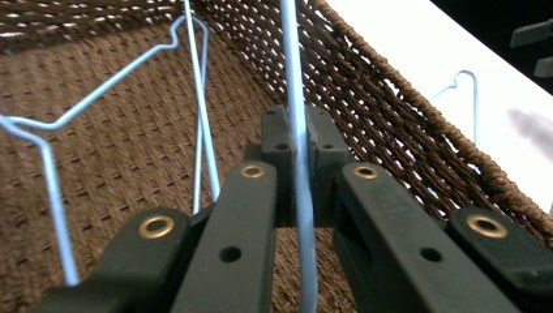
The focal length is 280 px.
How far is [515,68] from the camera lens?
0.61 m

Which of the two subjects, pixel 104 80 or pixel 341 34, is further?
pixel 104 80

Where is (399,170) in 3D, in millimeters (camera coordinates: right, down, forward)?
(93, 10, 214)

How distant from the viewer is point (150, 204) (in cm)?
20.9

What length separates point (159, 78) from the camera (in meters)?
0.27

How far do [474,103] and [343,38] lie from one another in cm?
35.2

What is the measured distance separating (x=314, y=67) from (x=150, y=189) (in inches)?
6.47

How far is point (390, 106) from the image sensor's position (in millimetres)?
198

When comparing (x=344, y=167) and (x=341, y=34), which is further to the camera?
(x=341, y=34)

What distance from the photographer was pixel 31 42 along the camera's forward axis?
247 millimetres

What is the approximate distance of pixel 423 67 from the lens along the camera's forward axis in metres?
0.45

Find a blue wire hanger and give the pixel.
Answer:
(294, 64)

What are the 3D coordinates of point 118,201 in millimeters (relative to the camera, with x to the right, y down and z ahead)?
(-114, 32, 203)

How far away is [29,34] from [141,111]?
4.71 inches

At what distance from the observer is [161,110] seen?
25.4 centimetres

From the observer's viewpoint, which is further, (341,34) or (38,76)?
(38,76)

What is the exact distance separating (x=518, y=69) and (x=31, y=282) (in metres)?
0.85

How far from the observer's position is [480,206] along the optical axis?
0.584 feet
